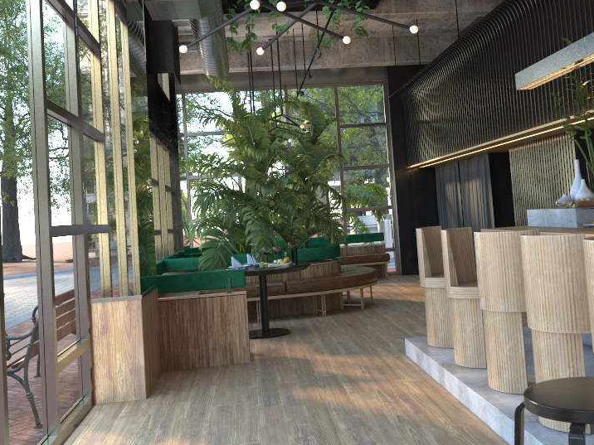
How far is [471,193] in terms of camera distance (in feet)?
38.4

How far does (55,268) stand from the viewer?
16.6 feet

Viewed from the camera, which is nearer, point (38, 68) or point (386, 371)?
point (38, 68)

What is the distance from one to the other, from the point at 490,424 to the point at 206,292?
17.6ft

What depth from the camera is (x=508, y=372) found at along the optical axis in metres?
4.42

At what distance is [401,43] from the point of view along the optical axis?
1333 centimetres

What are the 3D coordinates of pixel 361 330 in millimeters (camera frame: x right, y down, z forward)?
(706, 1167, 8097)

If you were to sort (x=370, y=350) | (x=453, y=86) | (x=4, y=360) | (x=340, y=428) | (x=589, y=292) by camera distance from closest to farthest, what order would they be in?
(x=589, y=292), (x=4, y=360), (x=340, y=428), (x=370, y=350), (x=453, y=86)

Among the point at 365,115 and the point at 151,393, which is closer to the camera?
the point at 151,393

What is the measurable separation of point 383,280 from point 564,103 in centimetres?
683

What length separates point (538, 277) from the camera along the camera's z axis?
3657 millimetres

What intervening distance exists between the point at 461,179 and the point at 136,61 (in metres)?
7.28

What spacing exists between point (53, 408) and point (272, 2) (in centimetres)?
610

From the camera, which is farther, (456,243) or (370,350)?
(370,350)

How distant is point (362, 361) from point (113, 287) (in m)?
2.19

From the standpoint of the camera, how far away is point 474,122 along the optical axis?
32.0 ft

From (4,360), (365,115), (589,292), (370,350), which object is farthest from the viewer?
(365,115)

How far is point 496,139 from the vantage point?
8877 millimetres

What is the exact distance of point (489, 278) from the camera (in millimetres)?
4456

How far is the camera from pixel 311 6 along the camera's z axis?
5.37m

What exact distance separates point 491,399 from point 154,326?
3154 mm

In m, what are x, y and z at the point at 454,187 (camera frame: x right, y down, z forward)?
(2.70, -0.60, 12.52)

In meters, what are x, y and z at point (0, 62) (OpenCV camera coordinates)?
(-1.60, -0.87, 4.06)
